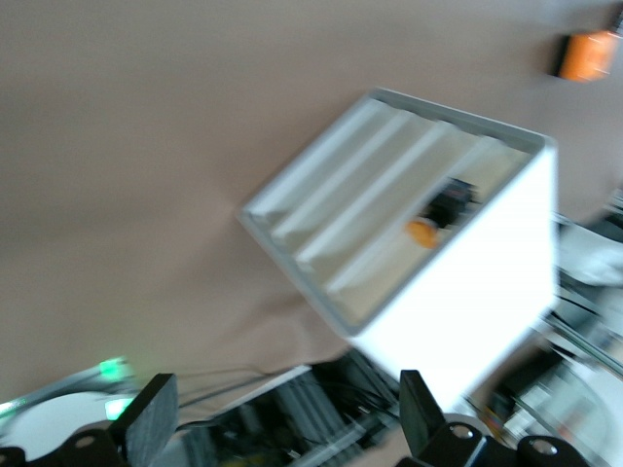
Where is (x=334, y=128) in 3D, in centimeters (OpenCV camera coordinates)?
(2.9, -15.9, 55.2)

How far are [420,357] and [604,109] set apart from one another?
34.76 inches

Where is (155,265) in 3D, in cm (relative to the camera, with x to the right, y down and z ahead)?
(-22.1, 3.8, 52.1)

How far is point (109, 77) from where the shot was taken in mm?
390

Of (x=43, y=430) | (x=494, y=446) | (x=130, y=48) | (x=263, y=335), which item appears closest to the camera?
(x=494, y=446)

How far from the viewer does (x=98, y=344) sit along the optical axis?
1.764ft

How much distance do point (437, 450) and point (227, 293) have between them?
54.2 cm

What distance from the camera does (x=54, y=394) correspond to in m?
0.541

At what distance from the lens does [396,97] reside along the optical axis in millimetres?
532

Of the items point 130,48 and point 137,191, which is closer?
point 130,48

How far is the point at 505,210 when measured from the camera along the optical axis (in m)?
0.366

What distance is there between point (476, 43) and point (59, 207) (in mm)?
650

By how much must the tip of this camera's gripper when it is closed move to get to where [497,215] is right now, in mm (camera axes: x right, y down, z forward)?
(188, -84, 200)

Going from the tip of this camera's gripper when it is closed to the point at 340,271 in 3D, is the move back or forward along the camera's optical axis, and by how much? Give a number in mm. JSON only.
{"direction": "forward", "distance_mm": 259}

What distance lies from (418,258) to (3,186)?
1.450 feet

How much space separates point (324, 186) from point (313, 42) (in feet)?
0.602

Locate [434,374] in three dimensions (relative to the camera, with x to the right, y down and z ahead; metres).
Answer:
(0.146, 0.166, 0.458)

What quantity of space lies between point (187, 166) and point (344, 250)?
22.5 cm

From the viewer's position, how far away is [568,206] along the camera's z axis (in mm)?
1066

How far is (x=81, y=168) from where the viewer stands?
419 mm

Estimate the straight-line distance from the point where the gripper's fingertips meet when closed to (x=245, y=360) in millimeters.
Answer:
584

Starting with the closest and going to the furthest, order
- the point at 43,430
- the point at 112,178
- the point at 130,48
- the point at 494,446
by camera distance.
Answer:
1. the point at 494,446
2. the point at 130,48
3. the point at 112,178
4. the point at 43,430

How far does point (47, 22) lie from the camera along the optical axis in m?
0.347

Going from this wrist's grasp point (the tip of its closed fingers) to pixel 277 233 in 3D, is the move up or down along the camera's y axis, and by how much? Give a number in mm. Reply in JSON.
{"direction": "up", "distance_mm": 68}

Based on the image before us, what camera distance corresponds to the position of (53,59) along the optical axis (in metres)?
0.362

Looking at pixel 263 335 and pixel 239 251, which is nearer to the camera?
pixel 239 251

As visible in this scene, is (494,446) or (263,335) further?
(263,335)
